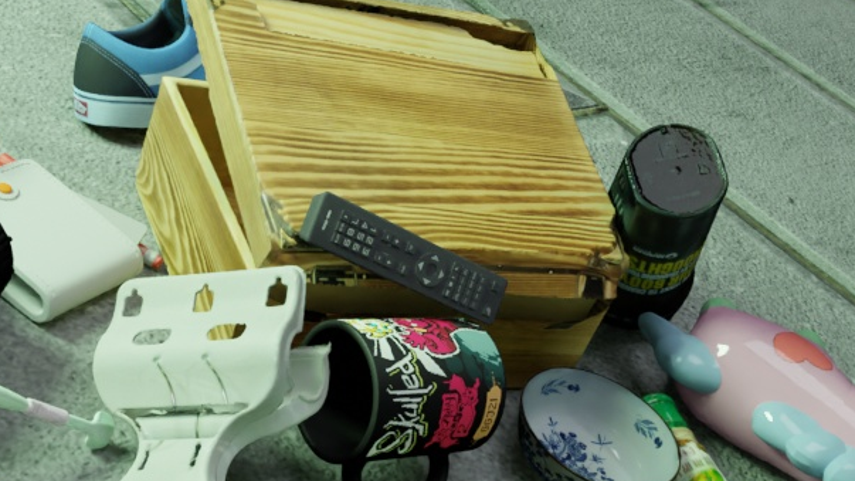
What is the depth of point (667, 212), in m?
0.914
